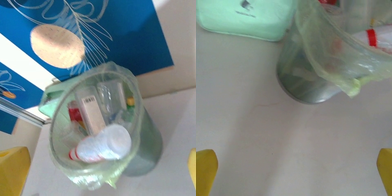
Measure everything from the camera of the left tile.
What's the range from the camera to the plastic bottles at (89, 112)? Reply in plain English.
Seen from the camera, the plastic bottles at (89, 112) lies at a depth of 38.7 cm.
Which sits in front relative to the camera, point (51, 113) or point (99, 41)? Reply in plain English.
Measured from the camera, the closer of point (51, 113) and point (99, 41) is point (99, 41).
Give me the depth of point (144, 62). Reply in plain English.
Along the camera's viewing axis, point (144, 62) is 51.3 cm out.
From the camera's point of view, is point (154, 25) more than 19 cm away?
yes
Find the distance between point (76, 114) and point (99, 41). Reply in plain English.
The vector from point (76, 114) to point (99, 41) has a length of 22.2 cm.
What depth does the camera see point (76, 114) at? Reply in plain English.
Point (76, 114) is at a depth of 44.8 cm.
